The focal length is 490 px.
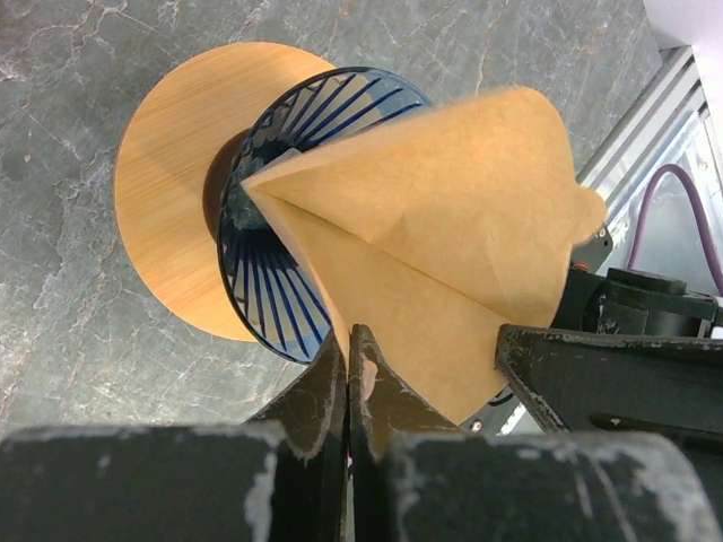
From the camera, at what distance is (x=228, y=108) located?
18.1cm

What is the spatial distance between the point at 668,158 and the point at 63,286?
57.2 cm

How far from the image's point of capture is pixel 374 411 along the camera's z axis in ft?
0.27

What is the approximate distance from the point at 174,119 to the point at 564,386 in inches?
6.08

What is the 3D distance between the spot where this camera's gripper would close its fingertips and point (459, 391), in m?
0.04

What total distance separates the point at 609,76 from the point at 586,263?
176 millimetres

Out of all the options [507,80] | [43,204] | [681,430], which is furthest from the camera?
[507,80]

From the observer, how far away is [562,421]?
5.20 inches

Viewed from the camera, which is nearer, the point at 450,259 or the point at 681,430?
the point at 681,430

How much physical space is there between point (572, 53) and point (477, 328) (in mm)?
360

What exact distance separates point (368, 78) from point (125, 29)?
162 mm

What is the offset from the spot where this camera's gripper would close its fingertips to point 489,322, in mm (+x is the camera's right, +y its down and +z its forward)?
(48, -1, 19)

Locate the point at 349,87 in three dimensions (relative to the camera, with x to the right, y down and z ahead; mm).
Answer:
(-4, -62, 165)

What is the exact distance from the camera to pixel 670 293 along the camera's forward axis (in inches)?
13.16

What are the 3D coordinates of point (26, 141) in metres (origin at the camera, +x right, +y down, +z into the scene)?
(-0.166, -0.064, 0.238)

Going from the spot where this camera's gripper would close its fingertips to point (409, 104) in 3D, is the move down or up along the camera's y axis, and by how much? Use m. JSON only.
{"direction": "up", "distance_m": 0.078}

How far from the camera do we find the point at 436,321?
158 mm

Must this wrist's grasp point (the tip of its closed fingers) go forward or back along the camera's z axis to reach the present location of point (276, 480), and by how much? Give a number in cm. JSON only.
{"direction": "back", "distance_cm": 11.5}

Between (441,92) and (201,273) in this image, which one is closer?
(201,273)

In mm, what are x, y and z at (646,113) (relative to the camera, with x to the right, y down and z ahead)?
(287, -159, 491)

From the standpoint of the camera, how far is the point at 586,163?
0.46 m

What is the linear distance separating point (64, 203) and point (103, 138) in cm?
4.0

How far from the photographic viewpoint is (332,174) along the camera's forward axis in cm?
13.7

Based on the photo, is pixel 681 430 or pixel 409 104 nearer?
pixel 681 430

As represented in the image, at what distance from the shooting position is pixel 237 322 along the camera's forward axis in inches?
7.92

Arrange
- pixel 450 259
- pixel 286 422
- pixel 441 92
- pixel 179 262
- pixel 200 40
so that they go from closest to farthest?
1. pixel 286 422
2. pixel 450 259
3. pixel 179 262
4. pixel 200 40
5. pixel 441 92

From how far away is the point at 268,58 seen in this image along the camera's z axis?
0.604ft
